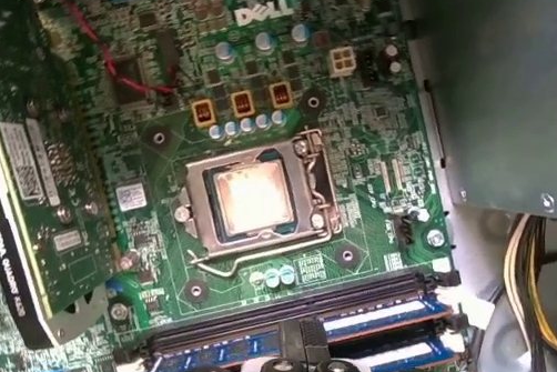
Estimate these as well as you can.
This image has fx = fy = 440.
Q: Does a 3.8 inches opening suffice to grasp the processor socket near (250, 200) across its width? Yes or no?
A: Yes
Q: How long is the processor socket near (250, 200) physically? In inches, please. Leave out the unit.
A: 2.8
